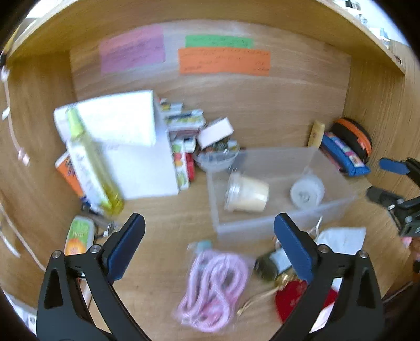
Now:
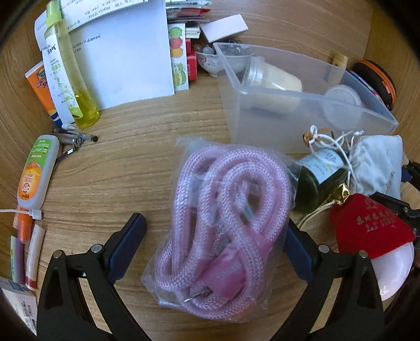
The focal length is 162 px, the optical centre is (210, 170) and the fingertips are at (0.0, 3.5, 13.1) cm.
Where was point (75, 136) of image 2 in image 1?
[107, 223]
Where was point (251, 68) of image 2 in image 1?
[231, 184]
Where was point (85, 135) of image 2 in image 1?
[115, 223]
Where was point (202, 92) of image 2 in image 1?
[199, 190]
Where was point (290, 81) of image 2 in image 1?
[259, 190]
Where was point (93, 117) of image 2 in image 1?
[119, 208]
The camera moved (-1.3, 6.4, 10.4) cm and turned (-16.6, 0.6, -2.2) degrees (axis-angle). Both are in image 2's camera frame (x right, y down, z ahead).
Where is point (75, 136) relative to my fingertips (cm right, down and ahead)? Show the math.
In image 1: (107, 223)
Lens distortion: too large to triangulate
Estimated depth ≈ 16.2 cm
Right of the camera ≈ -18.6 cm
Down from the camera ≈ -4.6 cm
Offset = (right, down, depth) - fingertips = (-18.6, -4.6, 16.2) - (0.0, 3.5, 13.1) = (-18.6, -8.1, 3.1) cm
Would the fingertips close on that exact spot? no
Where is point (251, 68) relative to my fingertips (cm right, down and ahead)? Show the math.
In image 1: (231, 184)
Lens distortion: too large to triangulate
Estimated depth ≈ 15.1 cm
Right of the camera ≈ 4.7 cm
Down from the camera ≈ -11.5 cm
Offset = (right, down, depth) - fingertips = (4.7, -11.5, 15.1) - (0.0, 3.5, 13.1) = (4.7, -15.0, 2.0) cm
Would the fingertips close on that exact spot? no
